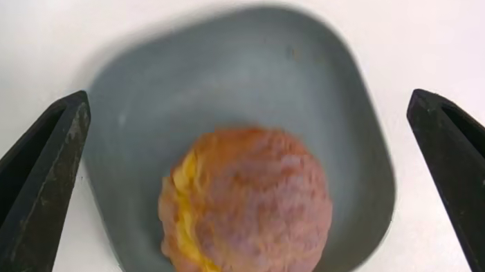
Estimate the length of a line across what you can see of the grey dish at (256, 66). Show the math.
Actual span ~ 14.3 cm
Edge pixels: (98, 208), (375, 116)
Span in the image = sqrt((375 - 98)**2 + (208 - 116)**2) = 292 px
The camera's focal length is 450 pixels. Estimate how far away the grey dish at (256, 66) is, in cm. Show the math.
Distance from the camera = focal length * actual span / span in the image = 450 * 14.3 / 292 = 22.0 cm
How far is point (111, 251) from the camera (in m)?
0.230
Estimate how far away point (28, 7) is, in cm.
23.6
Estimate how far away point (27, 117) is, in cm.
23.3
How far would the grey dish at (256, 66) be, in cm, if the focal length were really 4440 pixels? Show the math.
Distance from the camera = focal length * actual span / span in the image = 4440 * 14.3 / 292 = 217.4 cm
